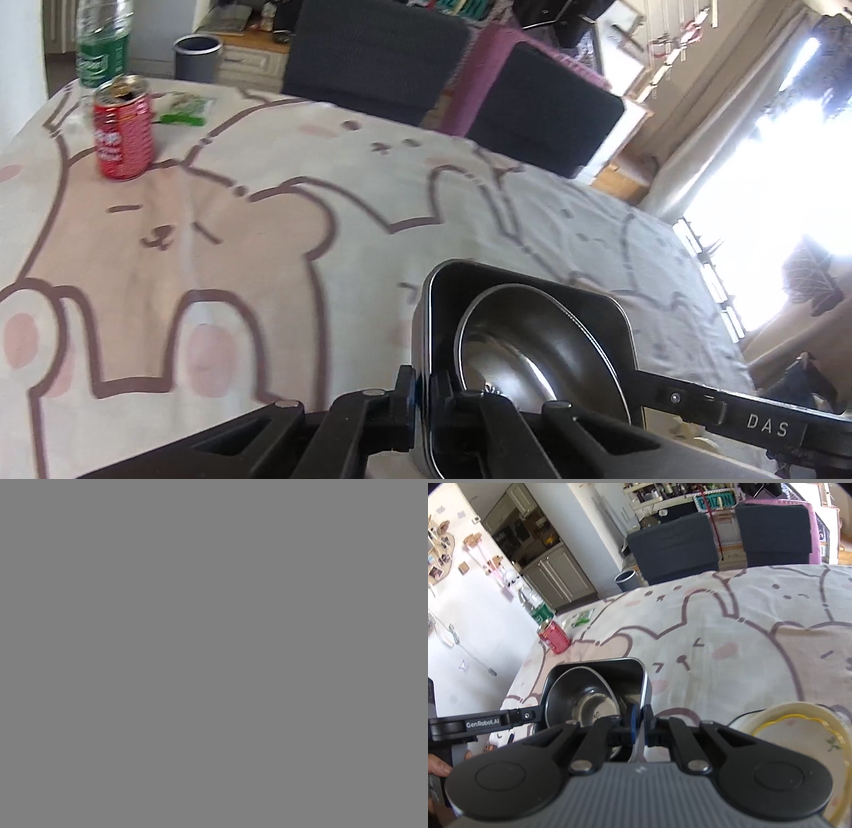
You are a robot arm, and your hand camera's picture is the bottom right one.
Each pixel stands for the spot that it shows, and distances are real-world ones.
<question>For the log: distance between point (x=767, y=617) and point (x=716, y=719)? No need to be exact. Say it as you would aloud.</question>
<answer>twenty-three centimetres</answer>
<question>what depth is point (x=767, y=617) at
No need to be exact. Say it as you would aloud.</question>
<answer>thirty-two centimetres</answer>
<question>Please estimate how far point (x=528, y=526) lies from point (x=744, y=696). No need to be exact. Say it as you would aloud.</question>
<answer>three hundred five centimetres</answer>
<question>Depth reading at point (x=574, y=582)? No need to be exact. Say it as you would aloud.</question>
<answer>two hundred twenty-eight centimetres</answer>
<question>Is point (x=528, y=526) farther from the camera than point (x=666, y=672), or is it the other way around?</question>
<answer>point (x=528, y=526)</answer>
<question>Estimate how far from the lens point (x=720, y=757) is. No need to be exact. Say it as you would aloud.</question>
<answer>six centimetres</answer>
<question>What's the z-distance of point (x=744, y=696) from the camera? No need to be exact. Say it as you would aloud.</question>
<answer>twenty-six centimetres</answer>
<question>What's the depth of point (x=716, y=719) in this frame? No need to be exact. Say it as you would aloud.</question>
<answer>twenty-six centimetres</answer>
